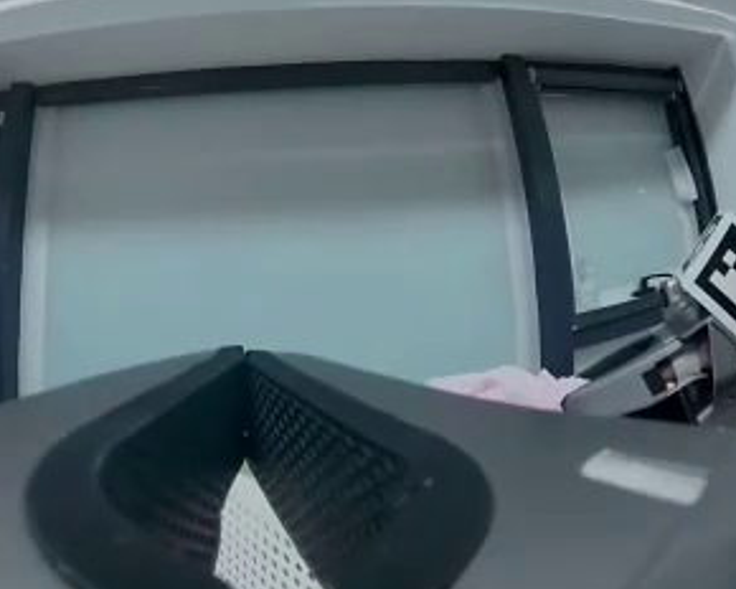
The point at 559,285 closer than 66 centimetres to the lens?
no
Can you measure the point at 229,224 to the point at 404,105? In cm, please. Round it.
70 centimetres
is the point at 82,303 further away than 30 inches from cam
yes
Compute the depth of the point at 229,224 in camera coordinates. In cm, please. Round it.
109 centimetres
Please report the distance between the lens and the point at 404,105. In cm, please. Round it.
119 centimetres
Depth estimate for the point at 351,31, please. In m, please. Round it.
0.89 metres
